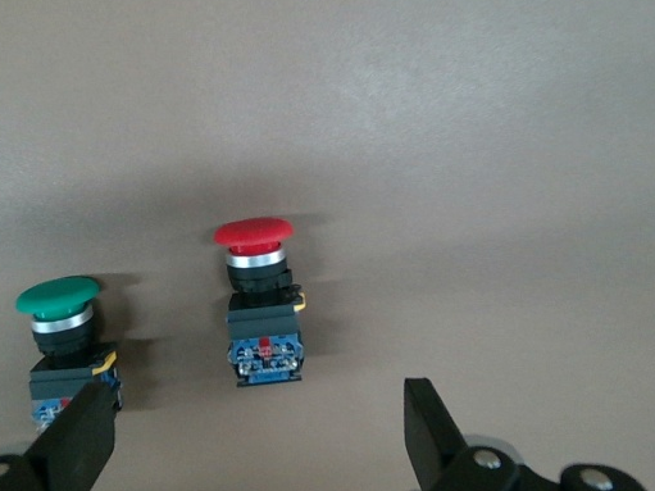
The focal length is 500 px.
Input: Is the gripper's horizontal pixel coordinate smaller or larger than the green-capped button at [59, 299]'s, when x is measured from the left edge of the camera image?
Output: Larger
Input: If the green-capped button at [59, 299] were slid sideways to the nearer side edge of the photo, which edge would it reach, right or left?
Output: Left
